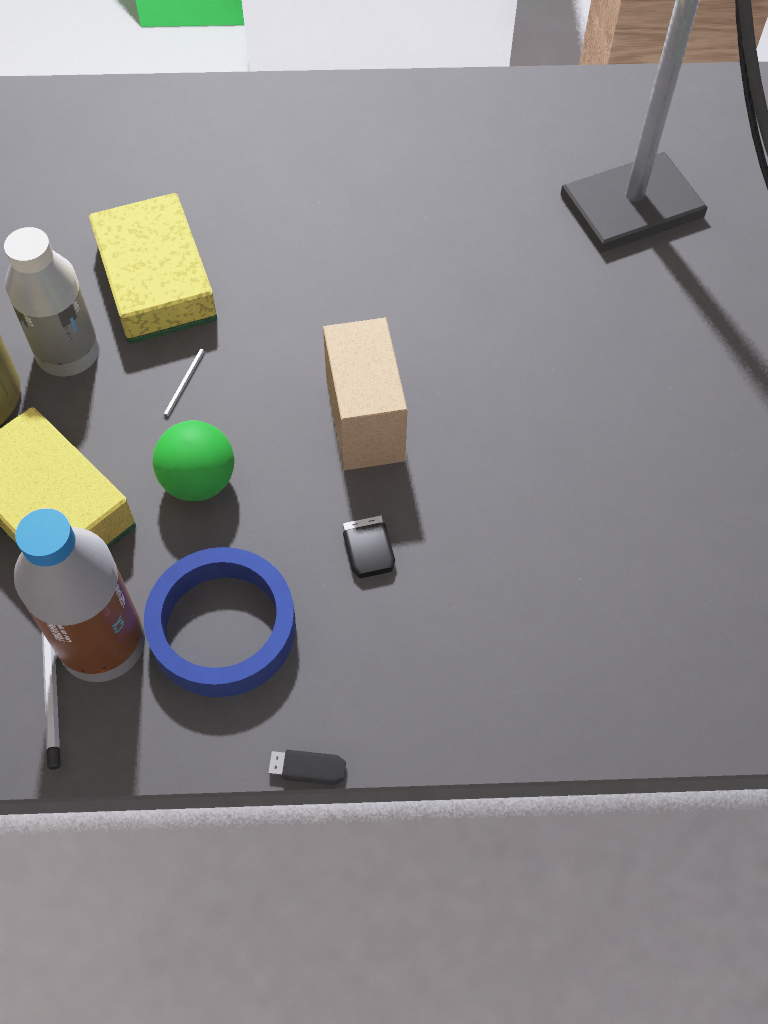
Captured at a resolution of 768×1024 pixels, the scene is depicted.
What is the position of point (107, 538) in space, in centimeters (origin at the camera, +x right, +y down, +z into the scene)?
(-19.1, 1.8, 79.5)

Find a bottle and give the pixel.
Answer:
(49,304)

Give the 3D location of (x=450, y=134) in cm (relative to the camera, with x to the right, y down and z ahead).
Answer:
(5.8, -33.1, 100.7)

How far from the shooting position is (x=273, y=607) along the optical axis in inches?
30.93

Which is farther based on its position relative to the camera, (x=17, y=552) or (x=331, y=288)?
(x=331, y=288)

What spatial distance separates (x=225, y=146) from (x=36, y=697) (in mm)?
511

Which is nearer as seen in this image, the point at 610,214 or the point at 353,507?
the point at 353,507

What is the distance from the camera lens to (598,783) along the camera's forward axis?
730 millimetres

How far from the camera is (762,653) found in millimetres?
772

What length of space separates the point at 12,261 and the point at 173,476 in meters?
0.183

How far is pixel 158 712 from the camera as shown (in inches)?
29.48

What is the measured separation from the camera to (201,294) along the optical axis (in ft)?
2.869

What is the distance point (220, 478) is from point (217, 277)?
0.213 m

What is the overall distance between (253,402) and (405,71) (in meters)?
0.383

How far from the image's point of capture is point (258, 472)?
32.99 inches

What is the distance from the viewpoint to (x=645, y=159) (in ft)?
2.982

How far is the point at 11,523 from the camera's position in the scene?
2.528 feet
